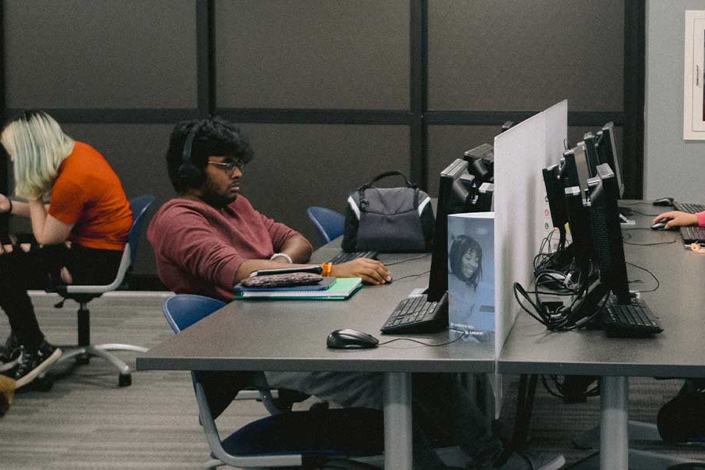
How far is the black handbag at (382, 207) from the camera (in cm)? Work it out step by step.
Opposite edges: (343, 213), (434, 213)
Physical size ~ 30.6 cm
Size in pixels = 434 - 343 = 91 px
Focal length ~ 1240 px
Distance from the camera = focal length * physical size / size in pixels = 1240 * 30.6 / 91 = 417.0 cm
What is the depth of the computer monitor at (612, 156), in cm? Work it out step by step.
Opposite edges: (607, 123), (621, 198)
Physical size ~ 31.3 cm
Size in pixels = sqrt((621 - 607)**2 + (198 - 123)**2) = 76 px
Distance from the camera = focal length * physical size / size in pixels = 1240 * 31.3 / 76 = 510.7 cm
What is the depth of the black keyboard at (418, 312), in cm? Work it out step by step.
Opposite edges: (380, 328), (447, 327)
Physical size ~ 14.7 cm
Size in pixels = sqrt((447 - 380)**2 + (328 - 327)**2) = 67 px
Distance from the camera = focal length * physical size / size in pixels = 1240 * 14.7 / 67 = 272.1 cm
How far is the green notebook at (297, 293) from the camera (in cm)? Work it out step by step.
Opposite edges: (239, 288), (360, 288)
Physical size ~ 31.5 cm
Size in pixels = 360 - 239 = 121 px
Distance from the camera = focal length * physical size / size in pixels = 1240 * 31.5 / 121 = 322.8 cm
